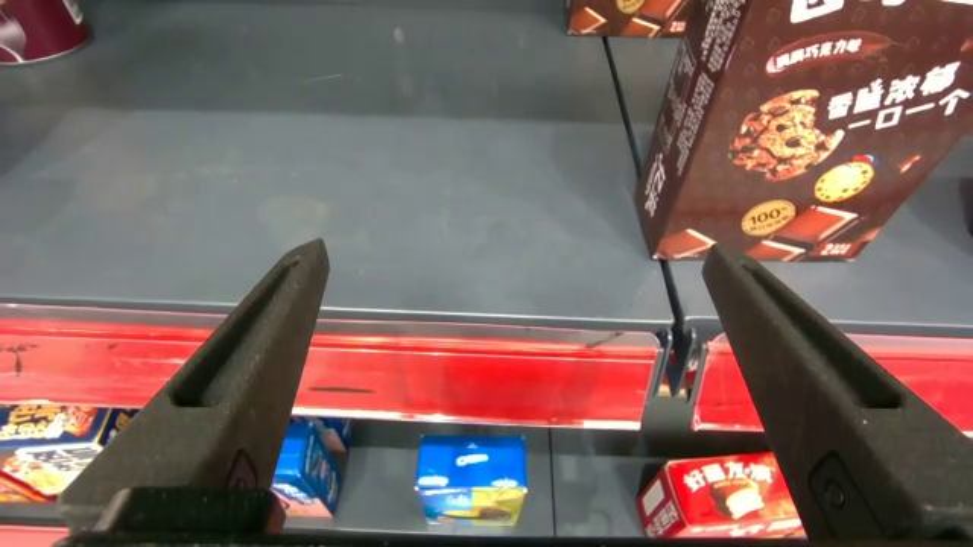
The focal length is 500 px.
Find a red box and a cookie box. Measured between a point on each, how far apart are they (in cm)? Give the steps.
Red box: pixel (710, 496), depth ≈ 43.7 cm
Cookie box: pixel (472, 473), depth ≈ 44.0 cm
Difference in the image plane ≈ 21.2 cm
Depth difference = 44.0 - 43.7 = 0.3 cm
Distance = sqrt(difference in the image plane^2 + depth difference^2) = sqrt(21.2^2 + 0.3^2) = 21.2 cm
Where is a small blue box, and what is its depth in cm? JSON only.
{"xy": [306, 486], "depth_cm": 47.0}
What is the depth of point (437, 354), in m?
0.197
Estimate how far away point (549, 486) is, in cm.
55.5
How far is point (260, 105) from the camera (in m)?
0.299
